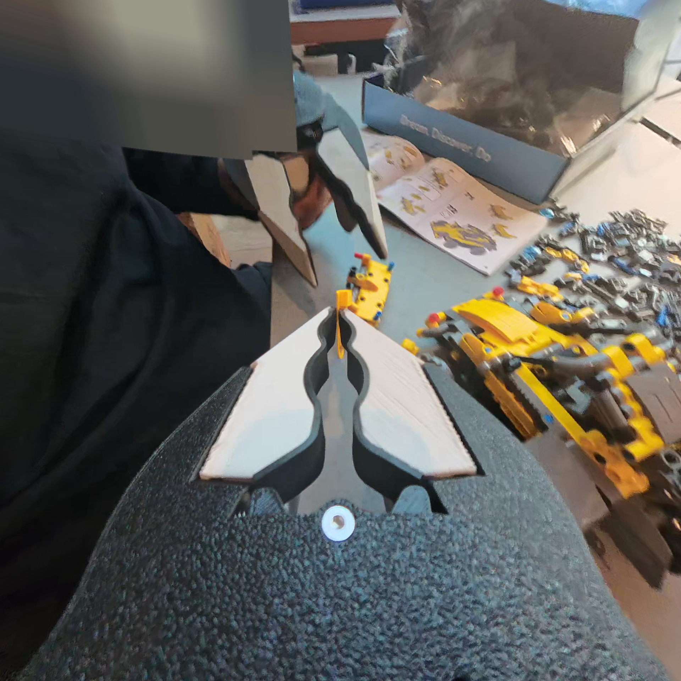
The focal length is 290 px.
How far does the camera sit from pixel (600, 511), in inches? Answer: 5.2 inches
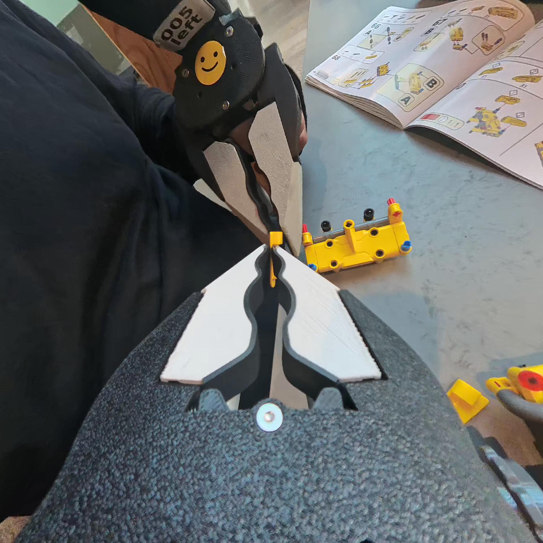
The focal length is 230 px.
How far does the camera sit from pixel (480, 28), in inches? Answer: 7.8 inches
